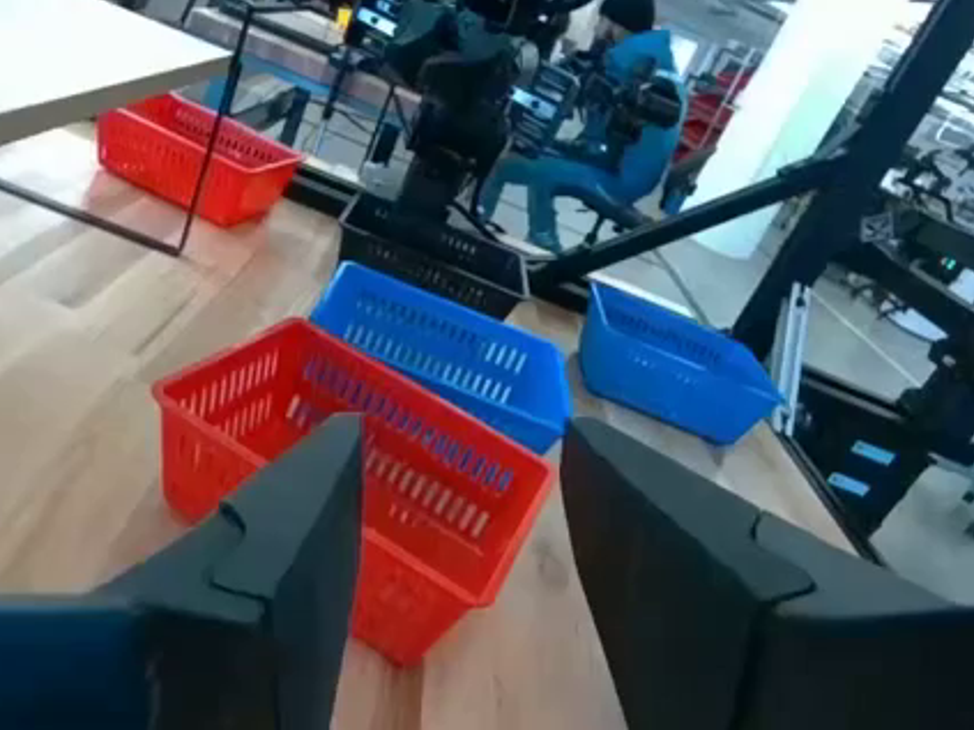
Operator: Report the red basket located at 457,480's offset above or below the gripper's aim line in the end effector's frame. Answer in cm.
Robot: down by 14.2 cm
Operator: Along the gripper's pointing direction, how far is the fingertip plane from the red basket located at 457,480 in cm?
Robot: 22.0 cm
